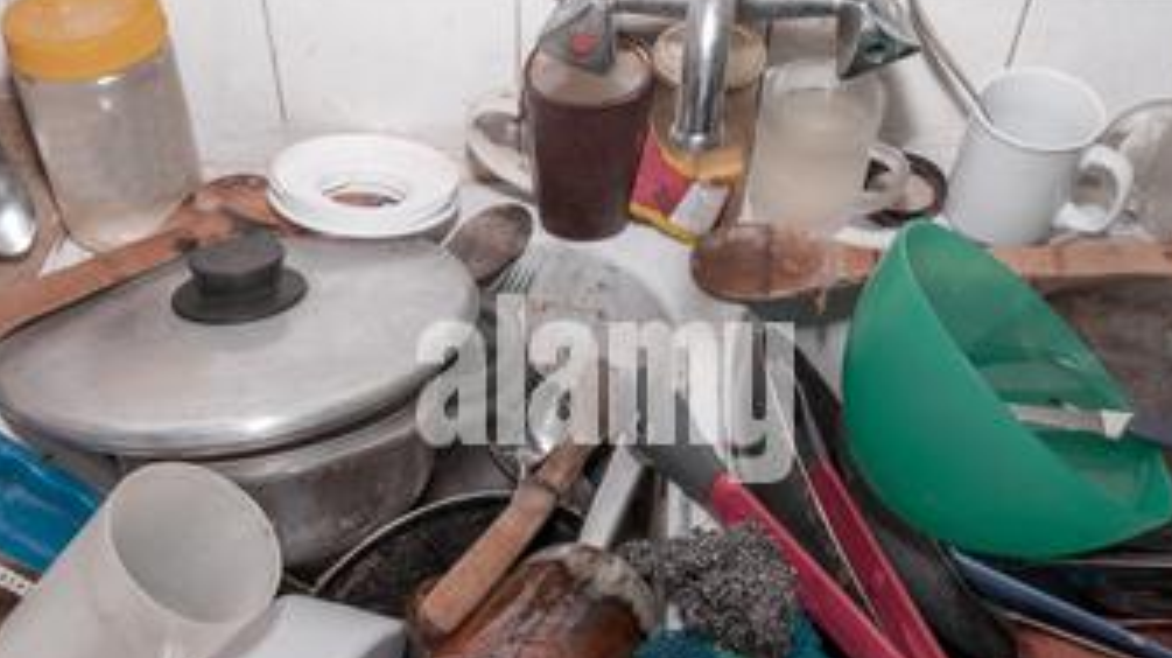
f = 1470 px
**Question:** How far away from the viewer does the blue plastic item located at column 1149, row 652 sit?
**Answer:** 640 millimetres

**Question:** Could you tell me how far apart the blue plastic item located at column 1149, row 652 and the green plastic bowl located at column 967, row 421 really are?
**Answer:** 127 millimetres

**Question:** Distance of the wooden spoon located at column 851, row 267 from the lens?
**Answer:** 808 millimetres

